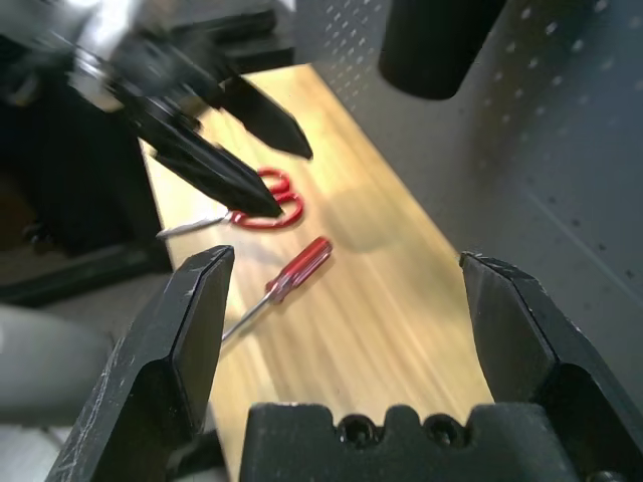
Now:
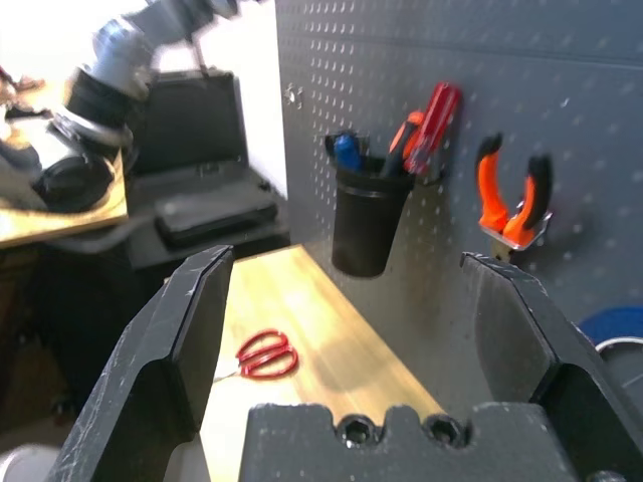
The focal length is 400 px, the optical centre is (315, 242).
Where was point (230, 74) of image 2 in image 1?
out of view
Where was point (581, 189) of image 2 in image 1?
out of view
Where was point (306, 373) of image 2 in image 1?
[313, 224]
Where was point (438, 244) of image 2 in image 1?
[550, 53]
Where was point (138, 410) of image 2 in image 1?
on the gripper
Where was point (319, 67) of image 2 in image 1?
out of view
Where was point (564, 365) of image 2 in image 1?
on the gripper
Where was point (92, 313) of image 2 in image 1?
[50, 135]
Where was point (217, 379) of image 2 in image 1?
[200, 225]
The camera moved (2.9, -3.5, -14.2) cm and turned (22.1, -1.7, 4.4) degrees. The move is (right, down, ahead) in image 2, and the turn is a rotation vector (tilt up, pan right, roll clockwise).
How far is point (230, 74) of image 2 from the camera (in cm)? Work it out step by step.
In image 1: out of view, so can't triangulate
Depth by eye: about 148.3 cm
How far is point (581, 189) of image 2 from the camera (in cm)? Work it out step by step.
In image 1: out of view, so can't triangulate
Depth by eye: about 28.1 cm
